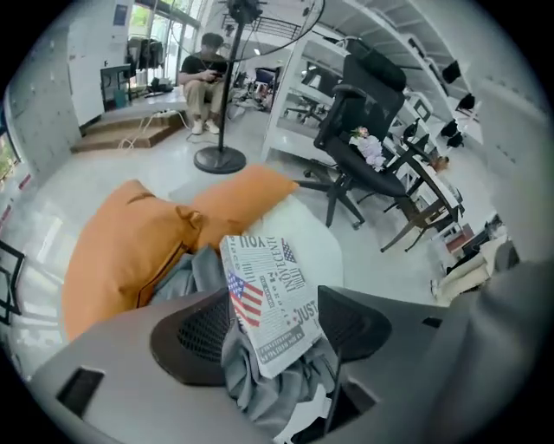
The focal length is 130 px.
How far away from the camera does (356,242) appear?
88.1 centimetres

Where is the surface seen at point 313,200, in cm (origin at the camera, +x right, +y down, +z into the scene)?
(29.3, -18.0, 101.0)

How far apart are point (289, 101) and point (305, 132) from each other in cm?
58.5

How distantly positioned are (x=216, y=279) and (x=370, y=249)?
42.11 inches

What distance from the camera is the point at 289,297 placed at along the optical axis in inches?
9.75

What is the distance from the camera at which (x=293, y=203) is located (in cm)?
44.9

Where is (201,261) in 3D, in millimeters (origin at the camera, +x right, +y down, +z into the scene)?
(-157, 79, 245)

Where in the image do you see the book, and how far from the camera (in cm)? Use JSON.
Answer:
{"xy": [273, 296], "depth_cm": 22.9}

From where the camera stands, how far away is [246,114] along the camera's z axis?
1232 mm

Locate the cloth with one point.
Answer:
(260,382)

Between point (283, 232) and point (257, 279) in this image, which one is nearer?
point (257, 279)

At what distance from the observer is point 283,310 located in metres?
0.223

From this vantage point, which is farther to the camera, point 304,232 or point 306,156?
point 306,156

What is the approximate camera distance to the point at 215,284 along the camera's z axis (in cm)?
23.3

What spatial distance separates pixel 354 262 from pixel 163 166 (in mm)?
1553

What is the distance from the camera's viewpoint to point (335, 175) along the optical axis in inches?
52.35

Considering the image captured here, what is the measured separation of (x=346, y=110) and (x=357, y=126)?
12.4 centimetres

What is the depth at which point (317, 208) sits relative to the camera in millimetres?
972

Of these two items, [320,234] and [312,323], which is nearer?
[312,323]

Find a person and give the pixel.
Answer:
(203, 82)
